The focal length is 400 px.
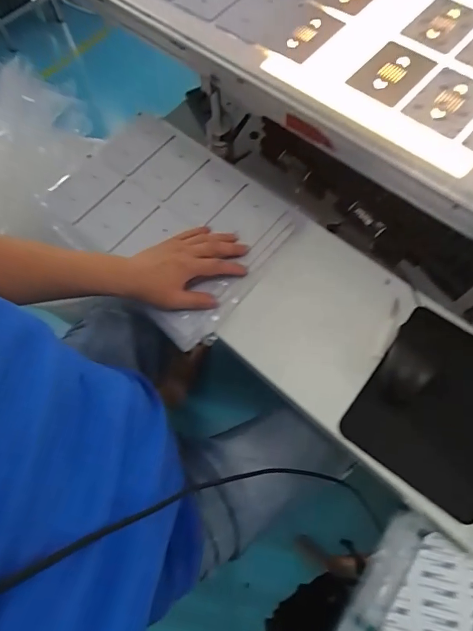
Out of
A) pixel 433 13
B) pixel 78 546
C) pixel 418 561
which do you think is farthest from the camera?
pixel 433 13

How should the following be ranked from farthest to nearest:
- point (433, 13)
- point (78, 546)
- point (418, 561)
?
point (433, 13) > point (418, 561) > point (78, 546)

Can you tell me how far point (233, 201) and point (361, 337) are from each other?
28.8 centimetres

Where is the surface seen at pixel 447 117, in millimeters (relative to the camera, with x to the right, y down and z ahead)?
(256, -240, 485)

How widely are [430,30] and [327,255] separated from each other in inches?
12.97

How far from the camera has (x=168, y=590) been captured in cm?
48.0

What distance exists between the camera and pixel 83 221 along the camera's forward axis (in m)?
0.628

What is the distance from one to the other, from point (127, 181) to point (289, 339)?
37.7 cm

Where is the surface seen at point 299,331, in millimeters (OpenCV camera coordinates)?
(89, 23, 563)

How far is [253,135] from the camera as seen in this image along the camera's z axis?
70.6 centimetres

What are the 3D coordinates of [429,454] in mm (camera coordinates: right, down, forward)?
(250, 180, 518)

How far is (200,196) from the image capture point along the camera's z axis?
64.5cm

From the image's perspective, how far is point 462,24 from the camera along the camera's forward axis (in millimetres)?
544

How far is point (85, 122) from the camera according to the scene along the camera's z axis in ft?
3.113

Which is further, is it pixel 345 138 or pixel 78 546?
pixel 345 138

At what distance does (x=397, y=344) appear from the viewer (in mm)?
537

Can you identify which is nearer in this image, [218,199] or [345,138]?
[345,138]

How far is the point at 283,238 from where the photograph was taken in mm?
615

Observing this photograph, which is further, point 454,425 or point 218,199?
point 218,199

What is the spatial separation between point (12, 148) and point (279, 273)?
1.765 feet

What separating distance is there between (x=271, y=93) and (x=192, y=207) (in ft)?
0.663

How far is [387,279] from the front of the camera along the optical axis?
0.576 m

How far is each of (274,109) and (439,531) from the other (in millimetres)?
565
